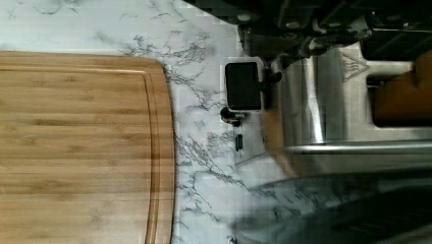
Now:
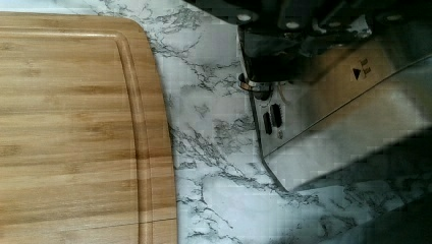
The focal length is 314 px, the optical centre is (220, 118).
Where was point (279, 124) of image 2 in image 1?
[241, 148]
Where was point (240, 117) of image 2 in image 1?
[227, 131]
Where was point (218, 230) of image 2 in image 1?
[201, 208]
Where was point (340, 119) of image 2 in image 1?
[261, 160]
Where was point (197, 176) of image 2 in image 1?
[191, 171]
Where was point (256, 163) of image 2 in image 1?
[233, 165]
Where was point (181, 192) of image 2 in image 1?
[180, 181]
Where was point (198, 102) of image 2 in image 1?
[197, 119]
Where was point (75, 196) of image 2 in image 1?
[113, 180]
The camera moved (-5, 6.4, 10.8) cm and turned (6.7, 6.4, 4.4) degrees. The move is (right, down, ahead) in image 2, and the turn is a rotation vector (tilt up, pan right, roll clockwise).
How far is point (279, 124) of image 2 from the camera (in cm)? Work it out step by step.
Match in image 1: (241, 148)
Lens distortion: small
With the camera's turn undone = (241, 148) rotated by (-6.7, -6.4, -4.4) degrees = (210, 185)
Shift in x = 210 - 279 = -69 px
Pixels from centre = 210 - 220 = -10 px
Depth = (focal length × move right - pixels from centre × move ahead) / shift = (314 × (-5) - (-10) × 10.8) / (-69) = (-1570 - (-108)) / (-69) = -1462 / (-69) = 21.2 cm
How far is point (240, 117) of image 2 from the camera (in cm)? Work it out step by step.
Match in image 1: (227, 131)
Lens distortion: small
With the camera's turn undone = (227, 131) rotated by (-6.7, -6.4, -4.4) degrees = (194, 169)
Shift in y = 169 - 117 = 52 px
Pixels from centre = 169 - 118 = 51 px
Depth = (focal length × move down - pixels from centre × move ahead) / shift = (314 × 6.4 - 51 × 10.8) / 52 = (2009.6 - 550.8) / 52 = 1458.8 / 52 = 28.1 cm
